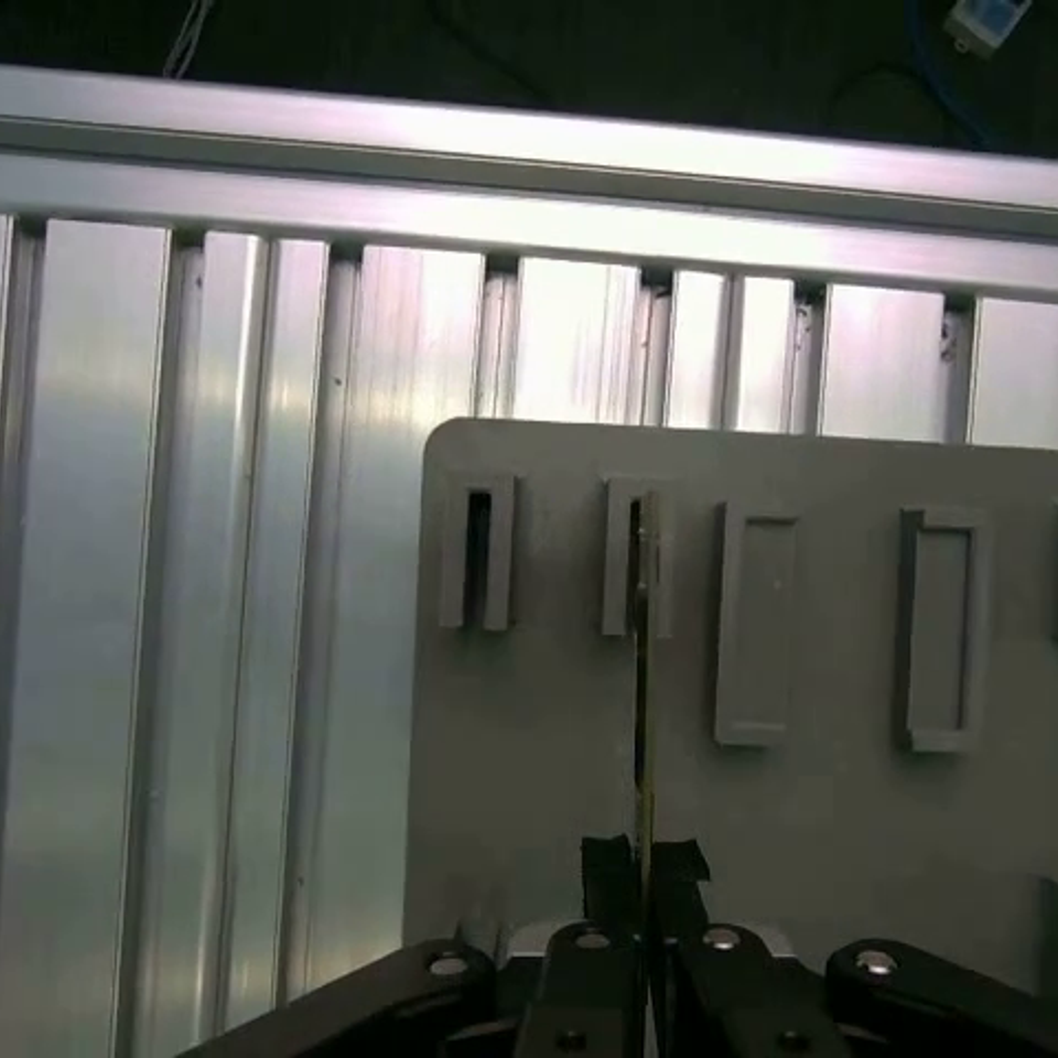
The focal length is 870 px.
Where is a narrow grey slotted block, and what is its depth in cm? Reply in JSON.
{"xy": [946, 545], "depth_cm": 20.8}
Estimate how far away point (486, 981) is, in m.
0.104
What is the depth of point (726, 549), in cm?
20.5
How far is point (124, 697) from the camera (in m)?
0.218
